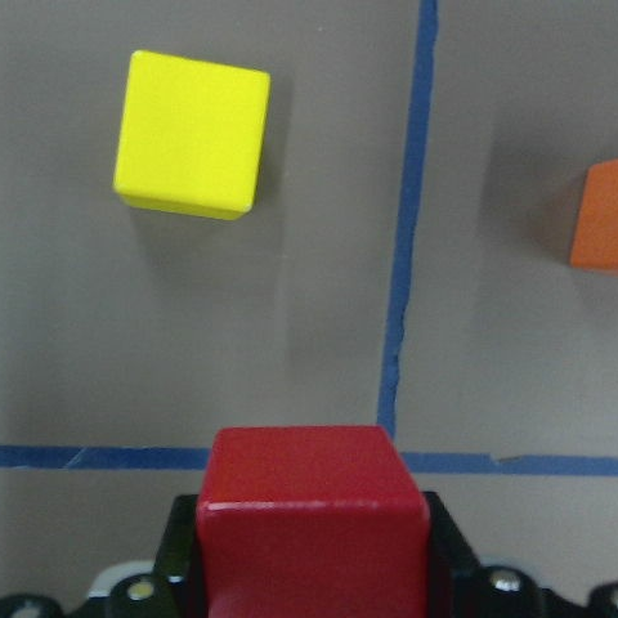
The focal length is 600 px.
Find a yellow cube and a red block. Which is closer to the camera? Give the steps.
Yellow cube: at (191, 133), depth ≈ 21.1 cm
Red block: at (310, 515), depth ≈ 12.9 cm
Comparison: 12.9 < 21.1
Answer: red block
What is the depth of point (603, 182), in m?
0.271
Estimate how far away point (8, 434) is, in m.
0.257
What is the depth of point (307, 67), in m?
0.263
